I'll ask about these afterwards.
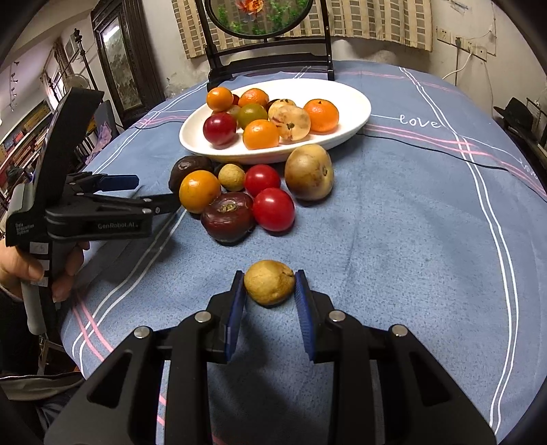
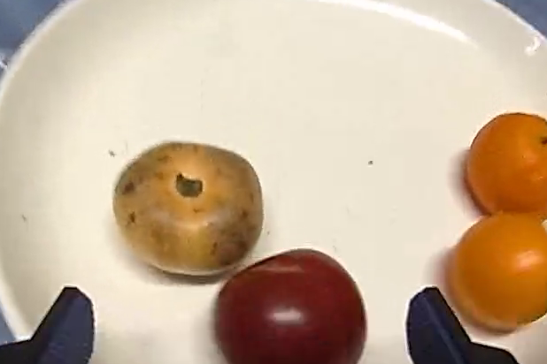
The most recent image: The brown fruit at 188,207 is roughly 4 centimeters across.
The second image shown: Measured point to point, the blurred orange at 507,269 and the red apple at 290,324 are 7 centimeters apart.
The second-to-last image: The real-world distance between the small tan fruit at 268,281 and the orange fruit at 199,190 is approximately 10 centimeters.
